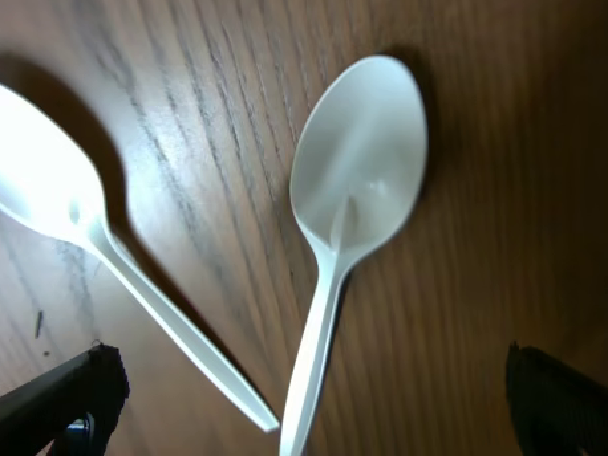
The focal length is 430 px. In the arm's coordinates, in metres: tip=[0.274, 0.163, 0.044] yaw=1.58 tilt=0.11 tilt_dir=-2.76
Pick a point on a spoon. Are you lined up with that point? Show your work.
Spoon: at (9, 150)
Spot straight below the gripper: (316, 256)
Offset right in the picture ≈ -0.102 m
Offset up in the picture ≈ 0.036 m
Picture right, in the arm's axes = (cos(yaw), sin(yaw)) = (cos(1.58), sin(1.58)) = (-0.009, 1.000)
Picture up, in the arm's axes = (-sin(yaw), cos(yaw)) = (-1.000, -0.009)
Move = offset right × picture right + offset up × picture up = -0.102 × (-0.009, 1.000) + 0.036 × (-1.000, -0.009) = (-0.035, -0.102) m
New position = tip + move = (0.274, 0.163) + (-0.035, -0.102) = (0.239, 0.061) m
Length of the move = √((-0.035)² + (-0.102)²) = 0.108 m
Lined up (within 0.02 m)? 0.108 ≥ 0.02, so no
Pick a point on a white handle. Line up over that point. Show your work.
White handle: at (193, 342)
Spot straight below the gripper: (316, 256)
Offset right in the picture ≈ -0.047 m
Offset up in the picture ≈ -0.040 m
Picture right, in the arm's axes = (cos(yaw), sin(yaw)) = (cos(1.58), sin(1.58)) = (-0.009, 1.000)
Picture up, in the arm's axes = (-sin(yaw), cos(yaw)) = (-1.000, -0.009)
Move = offset right × picture right + offset up × picture up = -0.047 × (-0.009, 1.000) + (-0.040) × (-1.000, -0.009) = (0.040, -0.047) m
New position = tip + move = (0.274, 0.163) + (0.040, -0.047) = (0.314, 0.116) m
Length of the move = √(0.040² + (-0.047)²) = 0.062 m
Lined up before moving (within 0.02 m)? 0.062 ≥ 0.02, so no
